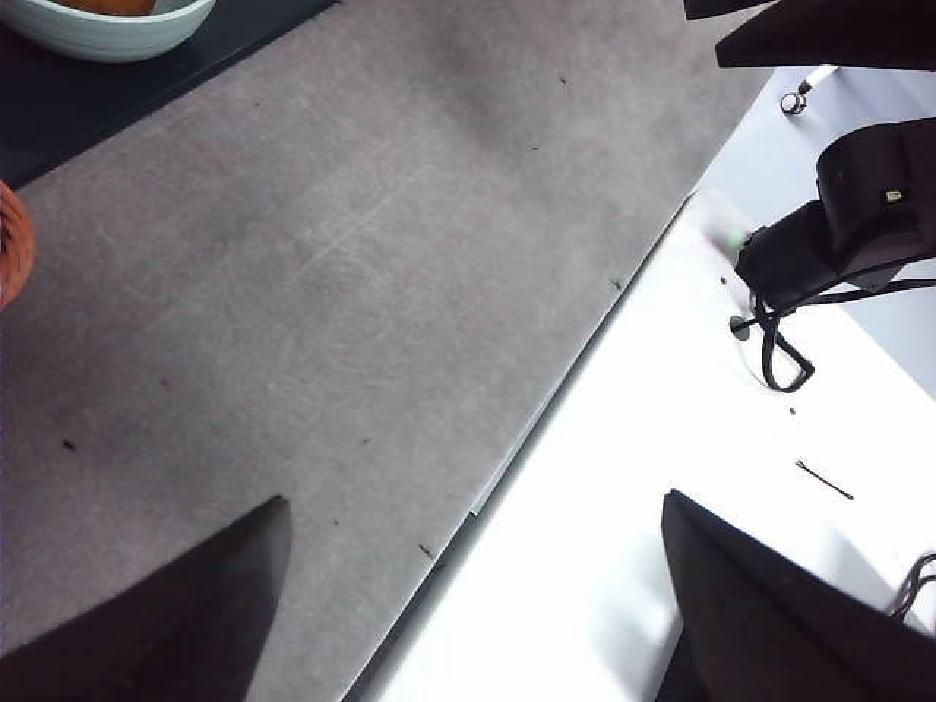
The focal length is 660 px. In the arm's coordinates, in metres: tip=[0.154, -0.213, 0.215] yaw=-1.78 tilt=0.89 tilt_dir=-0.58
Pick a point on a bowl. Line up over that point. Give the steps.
Bowl: pixel (73, 32)
Spot straight below the gripper: (293, 606)
Error right in the picture: about -0.127 m
Error up in the picture: about 0.212 m
Picture right, in the arm's axes = (cos(yaw), sin(yaw)) = (cos(-1.78), sin(-1.78)) = (-0.208, -0.978)
Picture up, in the arm's axes = (-sin(yaw), cos(yaw)) = (0.978, -0.208)
Move = error right * picture right + error up * picture up = -0.127 * (-0.208, -0.978) + 0.212 * (0.978, -0.208) = (0.234, 0.080) m
New position = tip + move = (0.154, -0.213) + (0.234, 0.080) = (0.388, -0.133) m
Distance to move = sqrt(0.234^2 + 0.080^2) = 0.247 m
Lined up before moving (within 0.02 m)? 0.247 >= 0.02, so no
